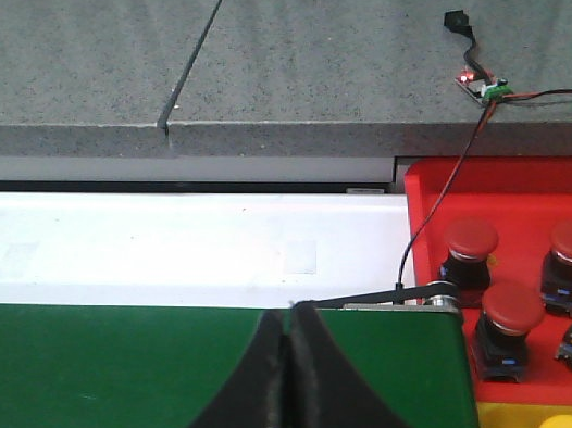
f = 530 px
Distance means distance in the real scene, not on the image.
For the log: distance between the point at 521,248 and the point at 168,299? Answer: ~31.9 cm
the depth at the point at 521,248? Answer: ~48.4 cm
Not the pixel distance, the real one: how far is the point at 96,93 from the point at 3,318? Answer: ~25.7 cm
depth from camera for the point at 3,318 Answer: ~39.0 cm
